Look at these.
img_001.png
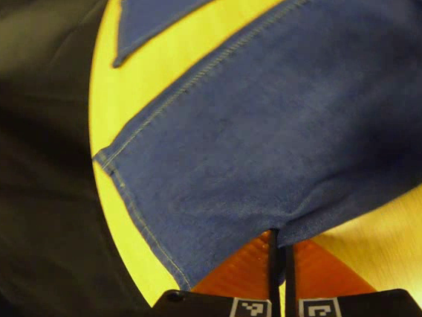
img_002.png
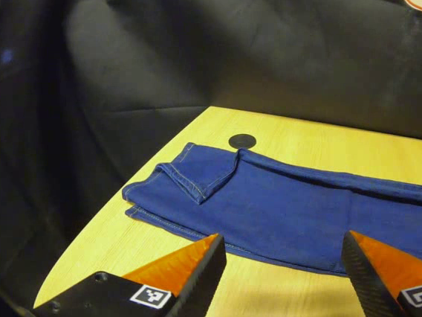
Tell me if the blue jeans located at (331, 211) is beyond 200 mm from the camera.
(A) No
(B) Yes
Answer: (B) Yes
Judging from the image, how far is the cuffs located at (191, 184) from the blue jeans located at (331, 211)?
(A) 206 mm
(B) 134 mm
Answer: (A) 206 mm
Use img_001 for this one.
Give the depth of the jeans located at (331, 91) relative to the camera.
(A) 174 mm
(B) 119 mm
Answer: (B) 119 mm
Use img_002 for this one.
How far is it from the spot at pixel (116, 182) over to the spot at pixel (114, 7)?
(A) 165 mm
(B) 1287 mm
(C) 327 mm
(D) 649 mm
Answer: (D) 649 mm
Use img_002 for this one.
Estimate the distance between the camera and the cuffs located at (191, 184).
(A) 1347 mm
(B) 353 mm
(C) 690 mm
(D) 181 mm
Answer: (B) 353 mm
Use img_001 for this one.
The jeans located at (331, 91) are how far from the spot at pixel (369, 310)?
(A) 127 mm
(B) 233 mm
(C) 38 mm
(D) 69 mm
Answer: (A) 127 mm
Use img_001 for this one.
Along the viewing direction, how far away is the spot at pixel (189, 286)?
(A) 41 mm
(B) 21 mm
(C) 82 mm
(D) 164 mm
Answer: (D) 164 mm
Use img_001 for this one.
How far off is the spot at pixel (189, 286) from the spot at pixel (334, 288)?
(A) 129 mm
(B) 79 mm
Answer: (A) 129 mm
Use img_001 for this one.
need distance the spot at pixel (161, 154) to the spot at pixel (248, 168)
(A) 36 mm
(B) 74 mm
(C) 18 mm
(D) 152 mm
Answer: (B) 74 mm
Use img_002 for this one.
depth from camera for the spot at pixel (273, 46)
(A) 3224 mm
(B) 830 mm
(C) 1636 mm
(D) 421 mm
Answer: (D) 421 mm
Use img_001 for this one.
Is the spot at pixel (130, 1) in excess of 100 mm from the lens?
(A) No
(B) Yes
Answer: (B) Yes
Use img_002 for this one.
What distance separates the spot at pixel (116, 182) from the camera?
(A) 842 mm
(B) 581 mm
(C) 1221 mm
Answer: (A) 842 mm
